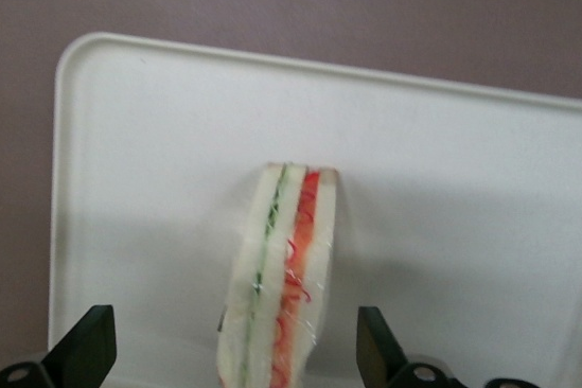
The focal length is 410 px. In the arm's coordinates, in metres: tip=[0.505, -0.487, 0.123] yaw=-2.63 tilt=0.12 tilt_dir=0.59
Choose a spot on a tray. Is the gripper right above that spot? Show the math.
Tray: at (471, 230)
Where the gripper would land: (262, 251)
Error right in the image ≈ 0.130 m
Error up in the image ≈ 0.000 m
Image right, in the arm's axes = (cos(yaw), sin(yaw)) = (cos(-2.63), sin(-2.63)) = (-0.872, -0.490)
Image up, in the arm's axes = (-sin(yaw), cos(yaw)) = (0.490, -0.872)
Move = error right × image right + error up × image up = 0.130 × (-0.872, -0.490) + 0.000 × (0.490, -0.872) = (-0.113, -0.064) m
New position = tip + move = (0.505, -0.487) + (-0.113, -0.064) = (0.392, -0.551) m
Length of the move = √((-0.113)² + (-0.064)²) = 0.130 m
Lined up (within 0.02 m)? 0.130 ≥ 0.02, so no
